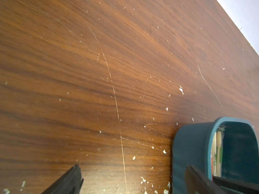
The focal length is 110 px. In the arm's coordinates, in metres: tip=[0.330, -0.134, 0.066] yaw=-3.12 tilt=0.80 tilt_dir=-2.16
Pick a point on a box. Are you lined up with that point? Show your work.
Box: at (190, 142)
Where the gripper would land if it went straight down: (112, 153)
Offset right in the picture ≈ 0.094 m
Offset up in the picture ≈ 0.009 m
Picture right, in the arm's axes = (cos(yaw), sin(yaw)) = (cos(-3.12), sin(-3.12)) = (-1.000, -0.022)
Picture up, in the arm's axes = (-sin(yaw), cos(yaw)) = (0.022, -1.000)
Move = offset right * picture right + offset up * picture up = 0.094 * (-1.000, -0.022) + 0.009 * (0.022, -1.000) = (-0.094, -0.011) m
Target = tip + move = (0.330, -0.134) + (-0.094, -0.011) = (0.236, -0.145) m
Distance to move = sqrt((-0.094)^2 + (-0.011)^2) = 0.095 m
Lined up (within 0.02 m)? 0.095 >= 0.02, so no
